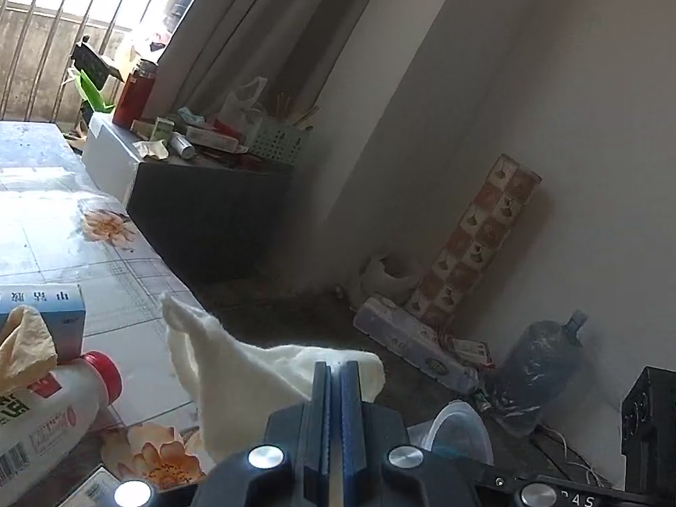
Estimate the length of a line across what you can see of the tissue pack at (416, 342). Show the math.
True span ≈ 50.1 cm
Opposite edges: (361, 306), (477, 383)
Span in the image = √((477 − 361)² + (383 − 306)²) = 139 px
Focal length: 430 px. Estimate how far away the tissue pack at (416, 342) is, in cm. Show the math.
Depth = focal length × true span ÷ span in the image = 430 × 50.1 ÷ 139 = 155.0 cm
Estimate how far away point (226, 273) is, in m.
1.364
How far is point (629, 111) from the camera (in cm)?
128.4
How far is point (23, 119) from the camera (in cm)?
159.7
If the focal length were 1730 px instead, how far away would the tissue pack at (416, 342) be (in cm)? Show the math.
Depth = focal length × true span ÷ span in the image = 1730 × 50.1 ÷ 139 = 623.5 cm
